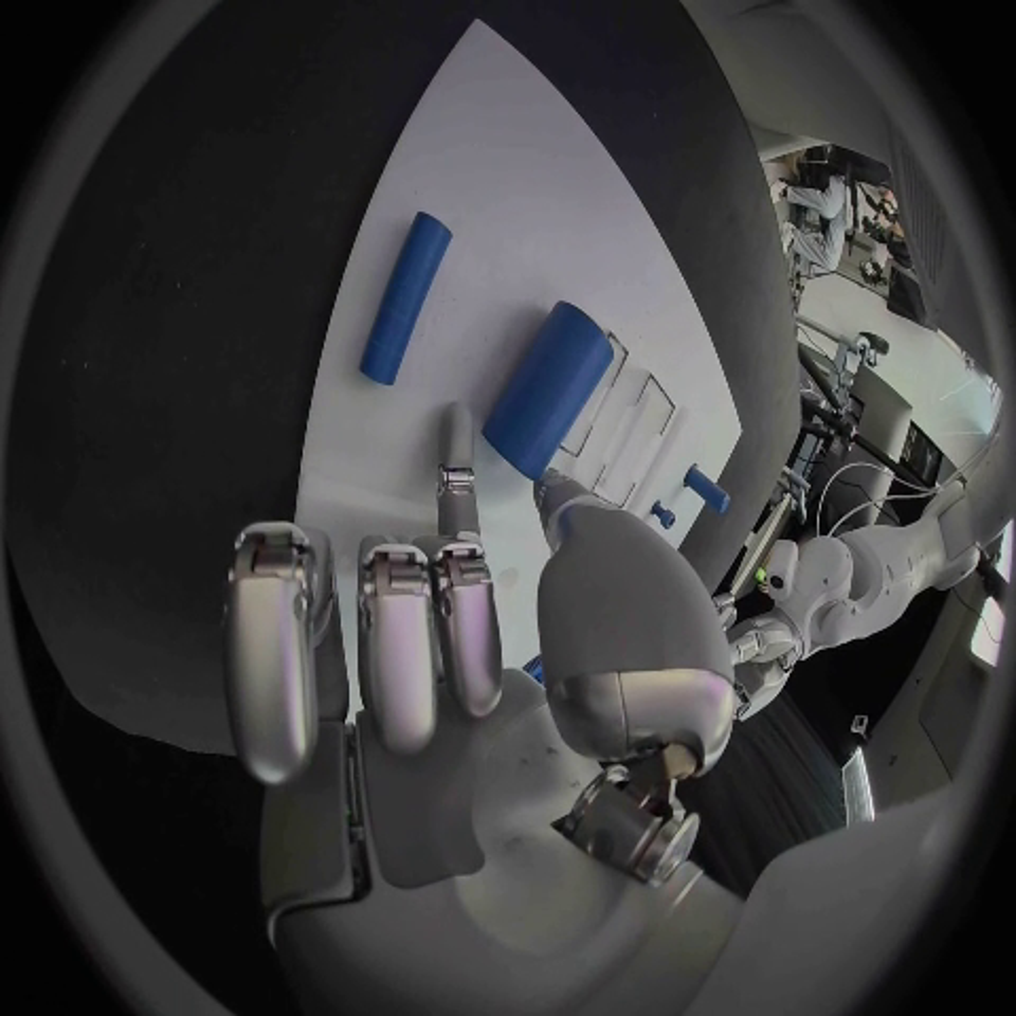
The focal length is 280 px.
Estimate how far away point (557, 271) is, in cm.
11.4
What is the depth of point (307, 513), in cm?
11.4
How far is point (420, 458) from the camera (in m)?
0.129
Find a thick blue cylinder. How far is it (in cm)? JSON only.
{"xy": [547, 386], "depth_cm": 11.2}
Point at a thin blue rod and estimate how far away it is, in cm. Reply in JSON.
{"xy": [405, 297], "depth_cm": 8.4}
